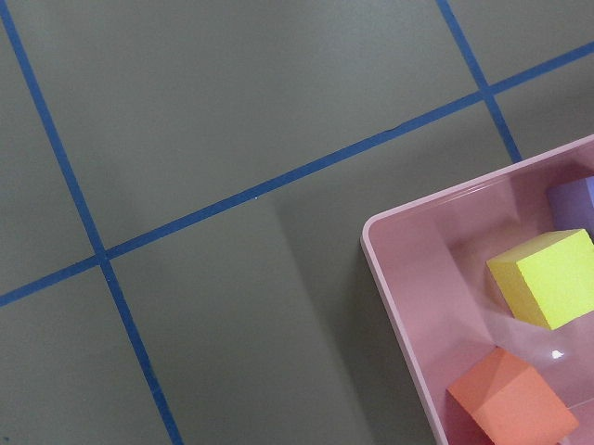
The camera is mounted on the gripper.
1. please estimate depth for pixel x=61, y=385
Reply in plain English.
About 413 millimetres from the camera.
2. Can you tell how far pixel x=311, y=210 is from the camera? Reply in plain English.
Somewhere near 415 millimetres.
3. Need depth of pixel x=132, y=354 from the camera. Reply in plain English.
Roughly 413 millimetres from the viewpoint.
